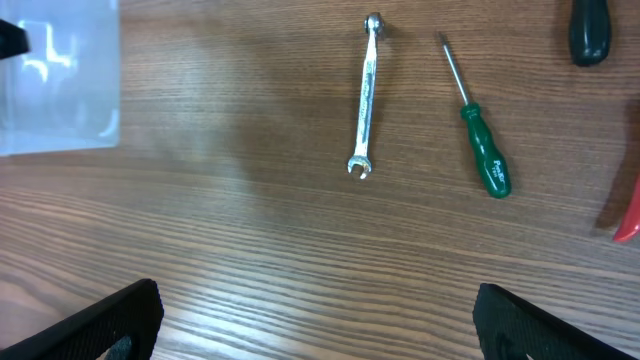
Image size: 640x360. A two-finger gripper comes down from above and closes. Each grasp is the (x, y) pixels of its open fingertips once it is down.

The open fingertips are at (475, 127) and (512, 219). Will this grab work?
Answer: No

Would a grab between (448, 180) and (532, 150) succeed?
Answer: Yes

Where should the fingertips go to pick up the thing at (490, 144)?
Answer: [[457, 158], [513, 142]]

